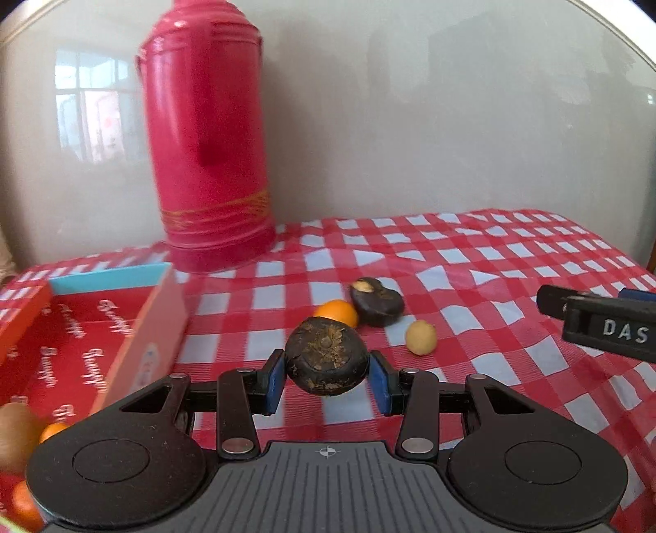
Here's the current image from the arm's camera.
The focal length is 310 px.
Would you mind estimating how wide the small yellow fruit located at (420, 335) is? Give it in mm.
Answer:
22 mm.
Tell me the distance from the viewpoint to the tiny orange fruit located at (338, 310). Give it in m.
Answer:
0.221 m.
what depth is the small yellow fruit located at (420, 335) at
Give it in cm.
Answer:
20.1 cm.
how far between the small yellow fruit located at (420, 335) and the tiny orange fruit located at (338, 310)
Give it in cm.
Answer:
6.1 cm.
